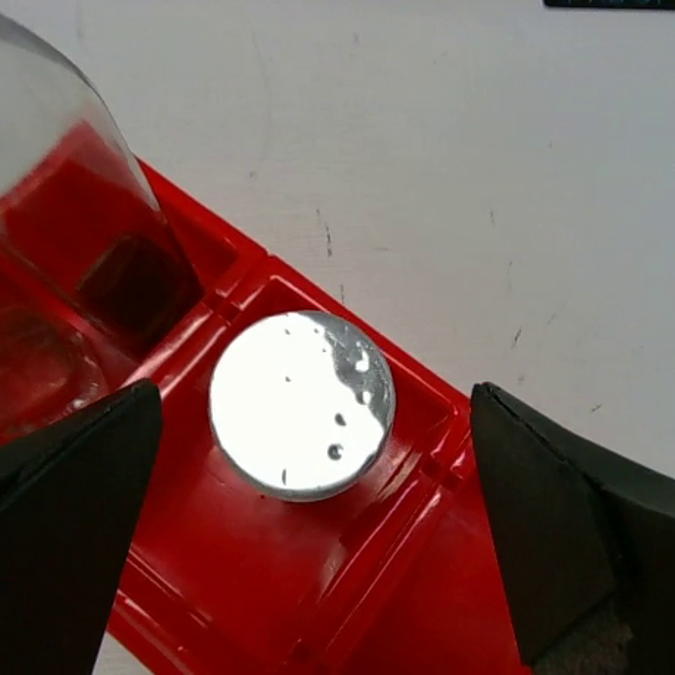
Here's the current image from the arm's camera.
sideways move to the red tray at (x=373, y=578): 2.0 cm to the right
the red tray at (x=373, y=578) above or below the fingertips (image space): below
